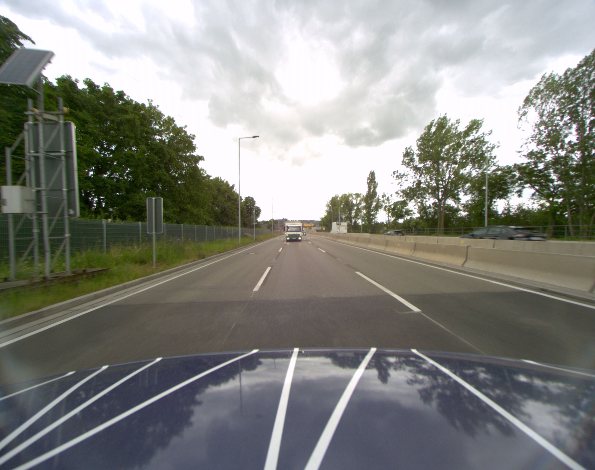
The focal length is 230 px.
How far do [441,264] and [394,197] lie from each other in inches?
2433

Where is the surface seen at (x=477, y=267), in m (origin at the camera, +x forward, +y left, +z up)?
(7.57, -5.95, -1.06)

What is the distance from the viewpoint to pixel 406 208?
57.4 m

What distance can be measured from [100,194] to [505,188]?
43.9 metres

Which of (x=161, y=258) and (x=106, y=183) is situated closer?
(x=161, y=258)

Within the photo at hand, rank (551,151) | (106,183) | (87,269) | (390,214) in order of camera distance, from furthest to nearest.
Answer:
1. (390,214)
2. (551,151)
3. (106,183)
4. (87,269)

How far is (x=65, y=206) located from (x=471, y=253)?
1238cm

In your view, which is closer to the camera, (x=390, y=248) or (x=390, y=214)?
(x=390, y=248)

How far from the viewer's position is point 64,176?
589 centimetres

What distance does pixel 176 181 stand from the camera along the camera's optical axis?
30.2 metres

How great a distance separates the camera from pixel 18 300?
15.6 ft

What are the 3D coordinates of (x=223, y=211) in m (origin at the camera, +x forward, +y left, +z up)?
(52.42, 16.91, 5.41)

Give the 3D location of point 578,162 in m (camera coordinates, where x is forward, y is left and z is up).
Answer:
(21.97, -26.94, 6.92)

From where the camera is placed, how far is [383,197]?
6147 cm

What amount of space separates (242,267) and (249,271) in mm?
1128

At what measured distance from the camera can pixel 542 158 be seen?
24460mm

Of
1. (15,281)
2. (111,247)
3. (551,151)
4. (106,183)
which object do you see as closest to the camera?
(15,281)

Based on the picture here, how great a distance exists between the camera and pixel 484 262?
7430 millimetres

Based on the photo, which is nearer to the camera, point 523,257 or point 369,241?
point 523,257

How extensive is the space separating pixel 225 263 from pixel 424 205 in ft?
142

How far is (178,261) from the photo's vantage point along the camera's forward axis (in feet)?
33.6

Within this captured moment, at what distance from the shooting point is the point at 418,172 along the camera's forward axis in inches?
1707

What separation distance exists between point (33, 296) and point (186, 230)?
14242 mm
